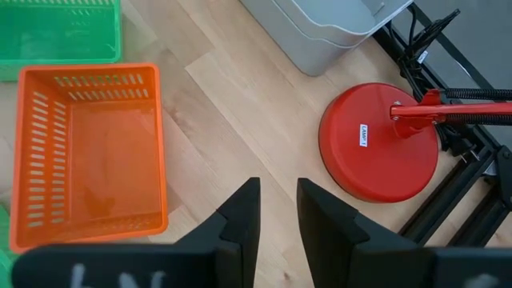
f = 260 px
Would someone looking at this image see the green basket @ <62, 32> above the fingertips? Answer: Yes.
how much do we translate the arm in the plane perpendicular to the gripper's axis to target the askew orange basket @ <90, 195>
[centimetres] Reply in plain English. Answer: To center the askew orange basket @ <90, 195> on the tool axis, the gripper moves 18 centimeters to the left and 8 centimeters down.
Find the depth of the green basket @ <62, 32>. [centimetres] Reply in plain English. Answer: The green basket @ <62, 32> has a depth from the camera of 29 centimeters.
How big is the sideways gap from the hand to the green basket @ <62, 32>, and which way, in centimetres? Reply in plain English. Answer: In the left-right direction, the green basket @ <62, 32> is displaced from the claw by 23 centimeters to the left.
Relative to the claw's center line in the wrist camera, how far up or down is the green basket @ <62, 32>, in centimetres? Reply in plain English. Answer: To line the gripper up with the green basket @ <62, 32> in its own frame, it must move 7 centimeters up.
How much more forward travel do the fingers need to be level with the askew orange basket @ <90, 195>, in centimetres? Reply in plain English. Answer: Along the gripper's pointing direction, the askew orange basket @ <90, 195> lies ahead of the fingertips by 13 centimeters.
